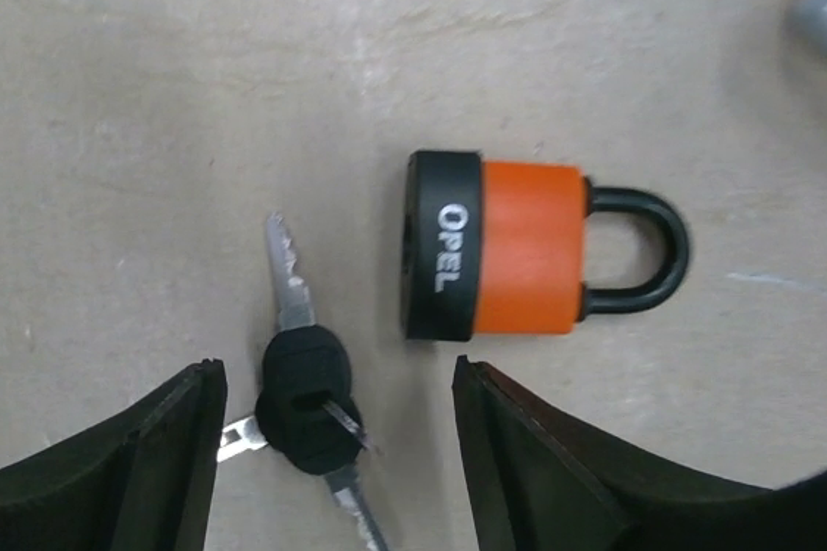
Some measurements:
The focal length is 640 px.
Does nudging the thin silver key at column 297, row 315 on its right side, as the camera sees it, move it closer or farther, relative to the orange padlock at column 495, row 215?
Farther.
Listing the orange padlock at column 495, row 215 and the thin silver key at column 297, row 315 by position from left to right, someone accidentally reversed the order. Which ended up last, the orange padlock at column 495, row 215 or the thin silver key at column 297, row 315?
The thin silver key.
